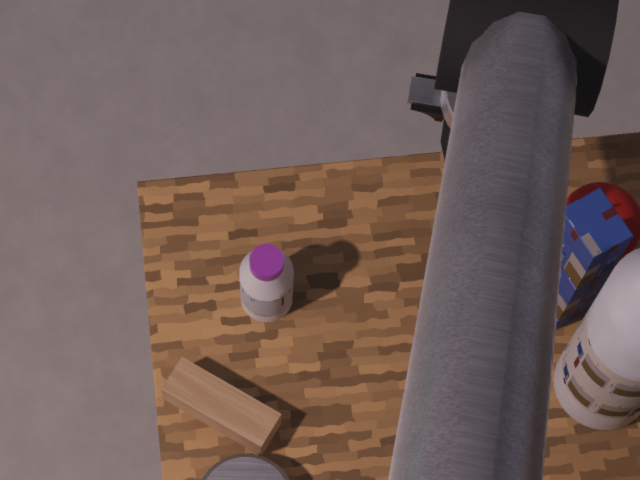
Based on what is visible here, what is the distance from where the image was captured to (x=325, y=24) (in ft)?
8.09

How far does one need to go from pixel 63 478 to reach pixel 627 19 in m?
1.17

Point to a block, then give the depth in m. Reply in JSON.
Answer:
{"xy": [221, 406], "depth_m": 1.318}

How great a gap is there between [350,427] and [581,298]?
0.23 meters

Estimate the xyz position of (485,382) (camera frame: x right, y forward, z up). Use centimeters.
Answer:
(8.2, 74.8, -7.1)

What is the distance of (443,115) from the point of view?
1180 millimetres

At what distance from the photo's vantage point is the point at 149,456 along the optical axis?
219.3 centimetres

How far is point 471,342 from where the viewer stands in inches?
30.20

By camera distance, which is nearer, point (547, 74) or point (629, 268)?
point (547, 74)

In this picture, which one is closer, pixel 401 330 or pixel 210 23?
pixel 401 330

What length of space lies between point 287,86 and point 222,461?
120.4 centimetres

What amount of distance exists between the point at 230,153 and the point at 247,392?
3.464 ft

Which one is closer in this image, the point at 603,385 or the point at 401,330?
the point at 603,385

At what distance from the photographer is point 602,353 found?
3.954 feet

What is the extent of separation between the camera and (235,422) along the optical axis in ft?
4.31

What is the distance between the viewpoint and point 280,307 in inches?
53.37

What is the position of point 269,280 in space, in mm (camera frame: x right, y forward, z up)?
(-44, 1306, -35)

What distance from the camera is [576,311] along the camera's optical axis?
136.8 centimetres
